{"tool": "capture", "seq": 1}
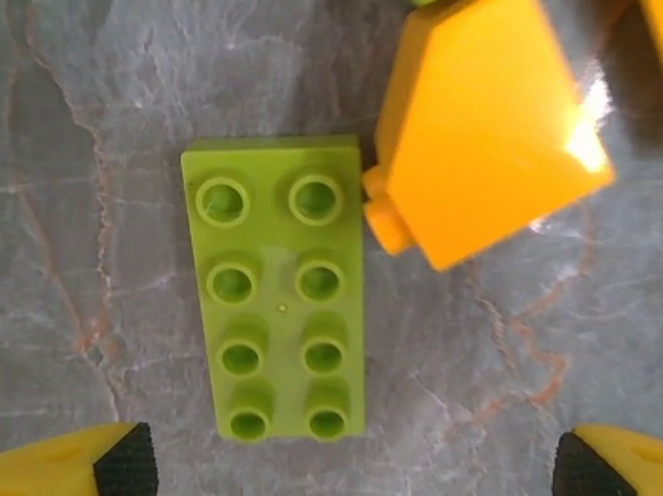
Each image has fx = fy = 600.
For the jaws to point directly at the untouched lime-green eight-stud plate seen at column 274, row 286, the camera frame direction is up.
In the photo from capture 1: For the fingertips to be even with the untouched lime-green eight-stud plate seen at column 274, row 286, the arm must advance 3 cm.
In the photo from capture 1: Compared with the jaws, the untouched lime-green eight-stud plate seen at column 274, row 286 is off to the left.
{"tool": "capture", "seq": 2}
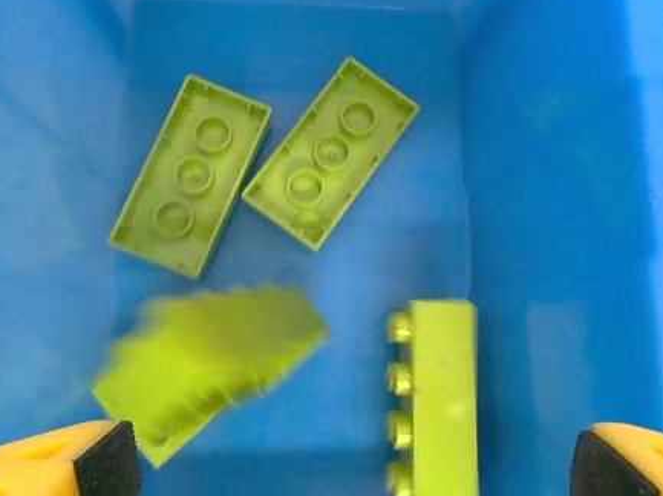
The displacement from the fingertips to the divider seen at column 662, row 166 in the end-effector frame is 6 cm to the right, 3 cm up and 4 cm forward.
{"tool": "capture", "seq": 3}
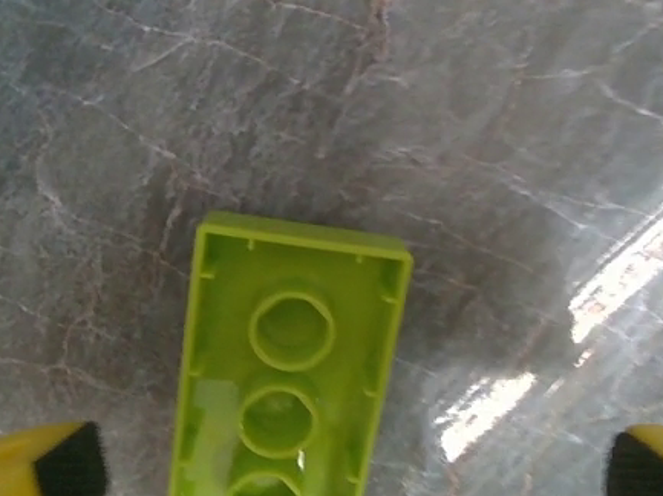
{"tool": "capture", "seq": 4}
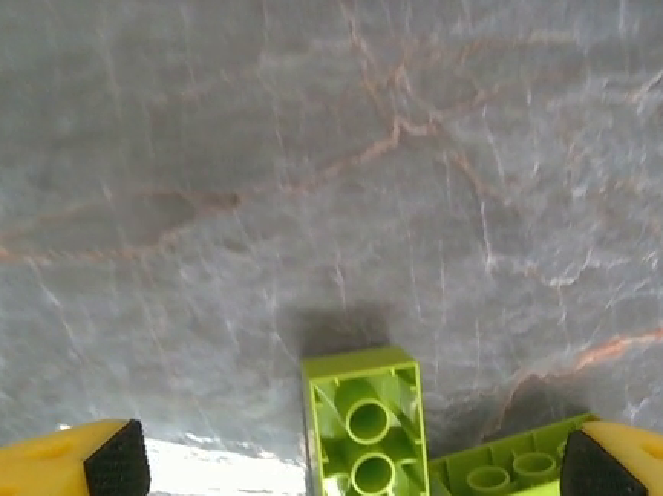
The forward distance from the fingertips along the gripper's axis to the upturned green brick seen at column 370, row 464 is 6 cm.
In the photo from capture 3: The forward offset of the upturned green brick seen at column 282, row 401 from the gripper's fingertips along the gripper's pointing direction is 1 cm.
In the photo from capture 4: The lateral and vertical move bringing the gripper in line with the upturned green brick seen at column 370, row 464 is 0 cm to the right and 7 cm down.
